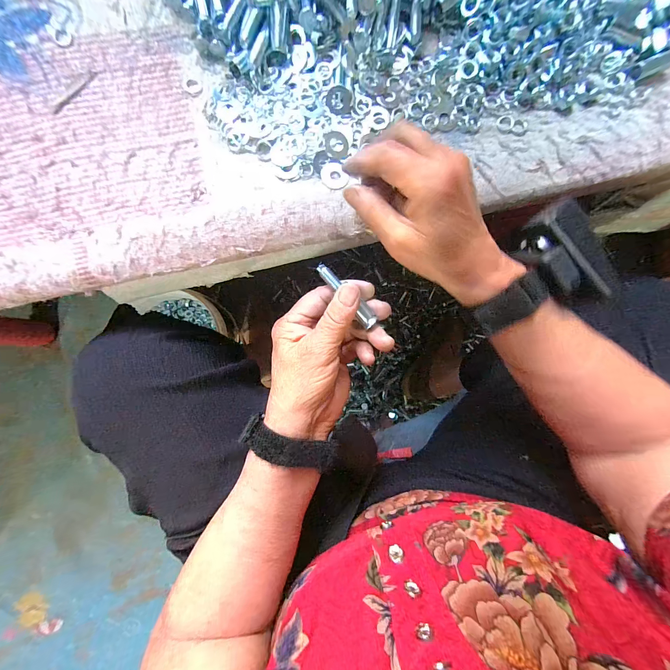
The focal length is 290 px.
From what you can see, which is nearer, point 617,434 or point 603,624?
point 603,624

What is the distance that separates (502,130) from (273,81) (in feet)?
0.667

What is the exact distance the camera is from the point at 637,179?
10.44 inches

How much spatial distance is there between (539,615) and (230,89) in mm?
432

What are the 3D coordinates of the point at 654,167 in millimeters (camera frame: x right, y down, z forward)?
(289, -151, 261)

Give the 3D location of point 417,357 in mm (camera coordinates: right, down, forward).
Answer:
(182, 49, 644)

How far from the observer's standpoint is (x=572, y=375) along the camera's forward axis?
20.5cm

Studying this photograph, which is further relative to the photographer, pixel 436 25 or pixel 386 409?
pixel 386 409

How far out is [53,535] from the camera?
2.236 feet

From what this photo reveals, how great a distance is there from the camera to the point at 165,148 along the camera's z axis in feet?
0.784

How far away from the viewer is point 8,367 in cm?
63.9

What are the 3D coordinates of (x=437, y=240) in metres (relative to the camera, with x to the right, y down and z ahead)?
(0.065, -0.060, 0.185)

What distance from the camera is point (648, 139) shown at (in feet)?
0.850

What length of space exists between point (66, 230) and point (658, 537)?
45.5cm

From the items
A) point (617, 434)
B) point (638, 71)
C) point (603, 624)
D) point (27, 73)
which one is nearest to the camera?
point (603, 624)

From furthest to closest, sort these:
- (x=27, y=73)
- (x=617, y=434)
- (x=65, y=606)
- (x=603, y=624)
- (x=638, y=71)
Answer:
(x=65, y=606), (x=638, y=71), (x=27, y=73), (x=617, y=434), (x=603, y=624)

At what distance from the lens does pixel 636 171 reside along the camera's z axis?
261mm

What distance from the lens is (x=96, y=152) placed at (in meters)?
0.232

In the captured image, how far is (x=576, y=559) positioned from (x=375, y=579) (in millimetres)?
142

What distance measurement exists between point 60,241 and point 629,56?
1.650 ft

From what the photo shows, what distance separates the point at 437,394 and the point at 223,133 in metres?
0.564

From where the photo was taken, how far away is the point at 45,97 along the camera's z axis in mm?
233

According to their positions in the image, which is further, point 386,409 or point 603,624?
point 386,409
